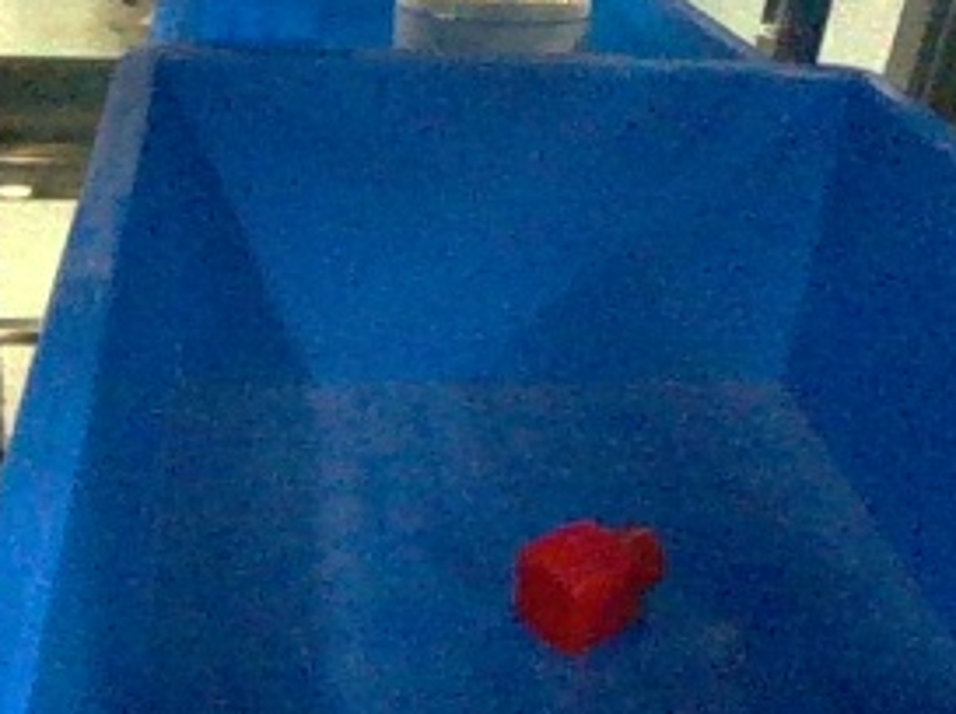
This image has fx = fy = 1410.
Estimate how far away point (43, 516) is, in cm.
31.0
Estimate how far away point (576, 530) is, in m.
0.55
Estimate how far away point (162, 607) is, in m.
0.55
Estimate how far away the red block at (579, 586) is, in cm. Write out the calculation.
Physical size ≈ 5.9 cm
Edge pixels: (524, 614), (658, 547)
Size in pixels = √((658 − 524)² + (614 − 547)²) = 150 px
Depth = focal length × physical size / size in pixels = 1410 × 5.9 / 150 = 55.5 cm
